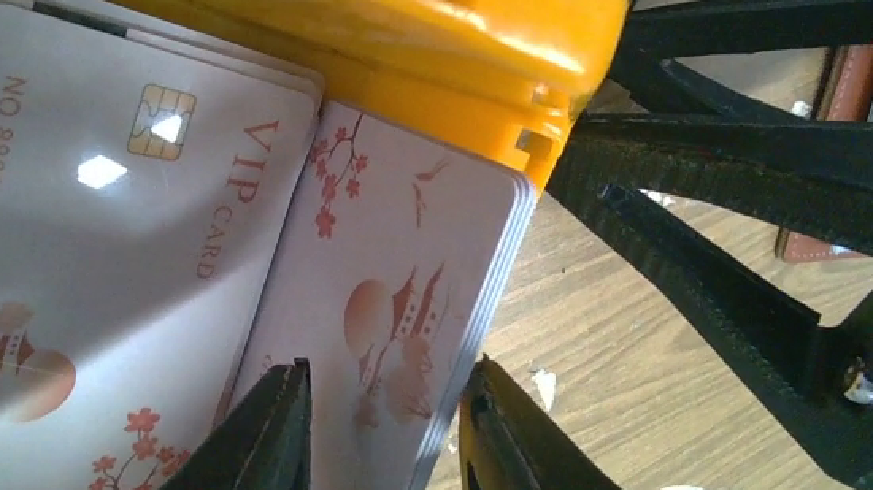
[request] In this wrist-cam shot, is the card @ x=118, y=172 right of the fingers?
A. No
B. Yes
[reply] A.
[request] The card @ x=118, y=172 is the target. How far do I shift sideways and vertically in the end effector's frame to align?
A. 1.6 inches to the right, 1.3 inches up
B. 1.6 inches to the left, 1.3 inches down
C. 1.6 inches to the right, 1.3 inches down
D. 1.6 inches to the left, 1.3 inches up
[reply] D.
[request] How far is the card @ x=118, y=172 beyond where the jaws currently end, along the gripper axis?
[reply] 0.5 inches.
